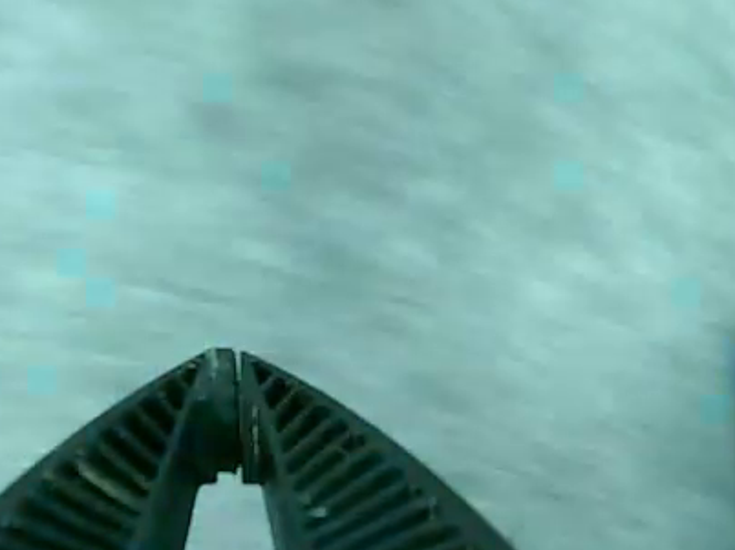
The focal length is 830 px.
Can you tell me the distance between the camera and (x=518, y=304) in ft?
0.758

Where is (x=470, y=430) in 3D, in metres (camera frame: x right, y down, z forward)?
(0.027, 0.041, 0.228)

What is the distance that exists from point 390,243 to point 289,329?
35 mm

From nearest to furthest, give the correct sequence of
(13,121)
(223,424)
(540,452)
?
(223,424) < (13,121) < (540,452)

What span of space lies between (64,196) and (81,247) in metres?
0.014

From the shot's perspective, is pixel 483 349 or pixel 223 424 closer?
pixel 223 424

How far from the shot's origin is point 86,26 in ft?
0.662

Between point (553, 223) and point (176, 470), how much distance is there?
15.3 cm

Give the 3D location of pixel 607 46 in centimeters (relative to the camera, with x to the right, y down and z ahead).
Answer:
(6.5, -6.3, 23.6)

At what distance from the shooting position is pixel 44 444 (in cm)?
20.2

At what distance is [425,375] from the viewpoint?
22.5 centimetres

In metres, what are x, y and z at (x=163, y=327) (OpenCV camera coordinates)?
(-0.052, 0.014, 0.208)

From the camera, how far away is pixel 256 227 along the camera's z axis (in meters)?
0.213

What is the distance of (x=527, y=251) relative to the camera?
231mm

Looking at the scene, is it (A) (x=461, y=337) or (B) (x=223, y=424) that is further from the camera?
(A) (x=461, y=337)

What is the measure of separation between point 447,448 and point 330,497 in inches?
5.28

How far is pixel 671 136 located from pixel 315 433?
0.172 metres

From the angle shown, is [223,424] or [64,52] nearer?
[223,424]

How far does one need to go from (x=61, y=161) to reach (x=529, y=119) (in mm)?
125

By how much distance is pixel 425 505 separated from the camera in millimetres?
95

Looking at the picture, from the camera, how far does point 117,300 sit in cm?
20.5

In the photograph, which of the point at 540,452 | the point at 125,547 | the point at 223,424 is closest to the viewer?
the point at 125,547

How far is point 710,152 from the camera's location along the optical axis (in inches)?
9.61
